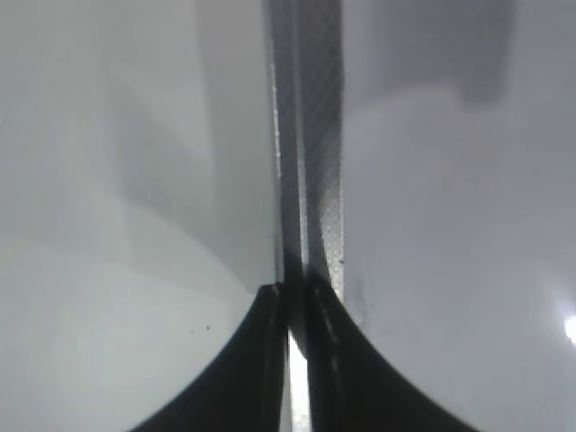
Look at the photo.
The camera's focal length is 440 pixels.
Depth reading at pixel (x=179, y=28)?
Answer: roughly 0.10 m
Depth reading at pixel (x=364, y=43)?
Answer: roughly 0.10 m
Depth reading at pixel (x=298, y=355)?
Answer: roughly 0.12 m
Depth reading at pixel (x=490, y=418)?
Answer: roughly 0.13 m
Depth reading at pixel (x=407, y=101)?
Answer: roughly 0.10 m
